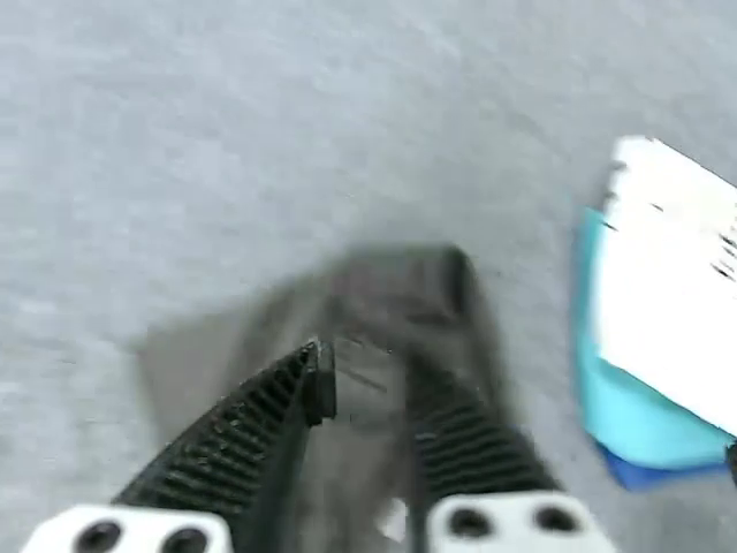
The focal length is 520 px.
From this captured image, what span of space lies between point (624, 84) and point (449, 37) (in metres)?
0.121

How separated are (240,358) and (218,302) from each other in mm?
32

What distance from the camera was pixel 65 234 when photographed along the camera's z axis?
0.874 feet

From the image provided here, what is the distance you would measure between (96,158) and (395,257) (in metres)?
0.167

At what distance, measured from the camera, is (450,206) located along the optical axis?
310mm

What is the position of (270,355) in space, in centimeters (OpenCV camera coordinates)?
(-4.4, 4.5, 27.7)

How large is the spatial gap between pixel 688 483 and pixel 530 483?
0.985 ft

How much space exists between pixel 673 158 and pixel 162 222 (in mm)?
274

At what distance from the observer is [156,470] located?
0.086 metres

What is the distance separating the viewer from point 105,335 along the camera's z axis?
0.264 meters

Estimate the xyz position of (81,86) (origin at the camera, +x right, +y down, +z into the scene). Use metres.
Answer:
(-0.143, -0.097, 0.276)

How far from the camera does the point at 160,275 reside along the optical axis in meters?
0.271

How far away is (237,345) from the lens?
27.4cm

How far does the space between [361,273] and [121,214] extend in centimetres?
12.9

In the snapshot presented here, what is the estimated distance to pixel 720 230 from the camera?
274 millimetres

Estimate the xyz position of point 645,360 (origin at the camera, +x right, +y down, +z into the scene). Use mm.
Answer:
(140, 43, 253)

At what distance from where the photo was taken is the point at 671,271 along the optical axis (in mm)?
263

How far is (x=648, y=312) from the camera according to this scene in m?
0.256
